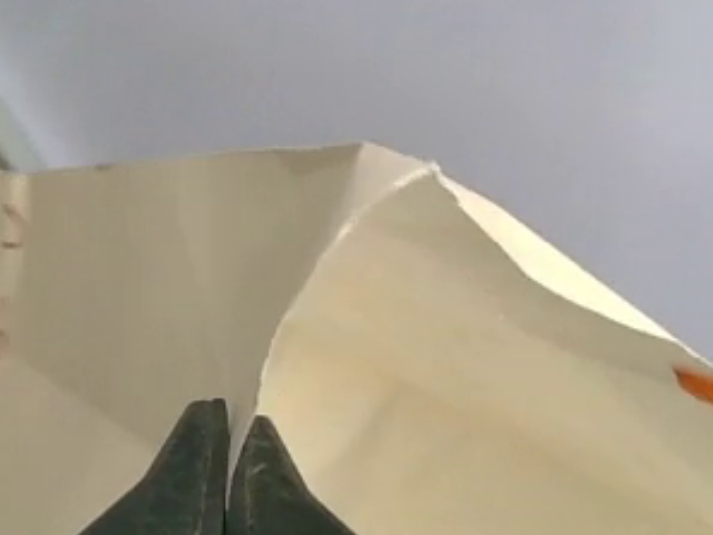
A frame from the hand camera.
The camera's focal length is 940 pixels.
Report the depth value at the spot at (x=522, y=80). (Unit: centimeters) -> 51.7 cm.
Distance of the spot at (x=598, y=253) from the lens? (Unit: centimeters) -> 53.6 cm.
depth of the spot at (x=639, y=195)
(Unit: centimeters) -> 51.2 cm.
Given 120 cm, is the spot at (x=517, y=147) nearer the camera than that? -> Yes.
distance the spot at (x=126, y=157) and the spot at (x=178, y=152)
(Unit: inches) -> 2.0 in.
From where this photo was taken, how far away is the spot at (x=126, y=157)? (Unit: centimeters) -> 68.1 cm.
